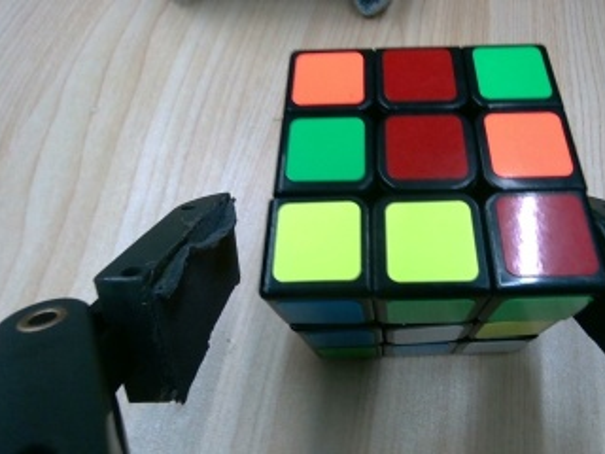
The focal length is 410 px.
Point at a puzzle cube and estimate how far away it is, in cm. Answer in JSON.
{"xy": [428, 180], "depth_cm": 7.0}
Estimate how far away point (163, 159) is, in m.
0.15
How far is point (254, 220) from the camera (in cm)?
13.6
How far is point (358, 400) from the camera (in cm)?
11.0
